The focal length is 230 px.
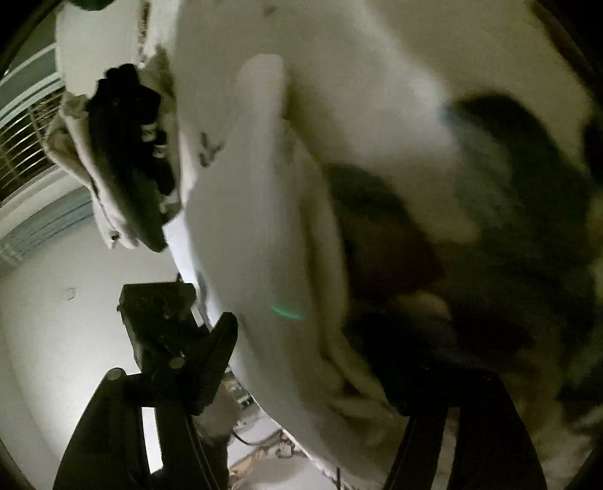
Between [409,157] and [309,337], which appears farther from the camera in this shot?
[309,337]

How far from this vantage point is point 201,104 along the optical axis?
13.8 centimetres

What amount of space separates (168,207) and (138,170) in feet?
0.365

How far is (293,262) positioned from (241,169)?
4.8cm

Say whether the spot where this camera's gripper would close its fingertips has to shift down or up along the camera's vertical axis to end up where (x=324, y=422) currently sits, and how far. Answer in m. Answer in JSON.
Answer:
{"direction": "down", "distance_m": 0.040}

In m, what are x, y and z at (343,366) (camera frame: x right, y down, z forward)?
(0.017, 0.044, 0.083)

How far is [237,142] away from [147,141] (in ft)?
0.619

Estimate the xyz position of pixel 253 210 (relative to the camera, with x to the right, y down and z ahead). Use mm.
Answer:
(-18, -17, 91)

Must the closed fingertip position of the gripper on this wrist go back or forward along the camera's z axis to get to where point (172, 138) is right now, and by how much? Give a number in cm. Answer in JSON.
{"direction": "forward", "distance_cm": 8.3}

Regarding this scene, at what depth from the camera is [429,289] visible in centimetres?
6.9

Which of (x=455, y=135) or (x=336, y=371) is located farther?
(x=336, y=371)

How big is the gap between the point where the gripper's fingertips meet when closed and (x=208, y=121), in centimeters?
14.6

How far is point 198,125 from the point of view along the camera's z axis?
15.7 centimetres

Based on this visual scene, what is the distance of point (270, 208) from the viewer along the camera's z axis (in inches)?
3.19

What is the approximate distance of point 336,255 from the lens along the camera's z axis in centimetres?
8.3

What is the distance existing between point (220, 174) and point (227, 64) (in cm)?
6.7

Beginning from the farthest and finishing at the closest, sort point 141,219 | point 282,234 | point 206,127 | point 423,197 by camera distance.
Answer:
point 141,219 → point 206,127 → point 282,234 → point 423,197

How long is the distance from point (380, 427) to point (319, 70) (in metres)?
0.141

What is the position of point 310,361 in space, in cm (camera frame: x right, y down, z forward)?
(0.5, 4.3, 8.6)

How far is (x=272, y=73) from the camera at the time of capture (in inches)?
2.81

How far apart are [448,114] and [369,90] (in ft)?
0.076

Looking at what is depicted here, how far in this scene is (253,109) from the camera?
0.084m

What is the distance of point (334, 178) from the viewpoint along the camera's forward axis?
8.0cm

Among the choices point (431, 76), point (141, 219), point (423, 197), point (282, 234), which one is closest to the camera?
point (431, 76)

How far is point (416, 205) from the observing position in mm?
60

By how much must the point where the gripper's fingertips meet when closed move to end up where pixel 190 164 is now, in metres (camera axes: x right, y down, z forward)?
(-0.115, -0.129, 0.084)
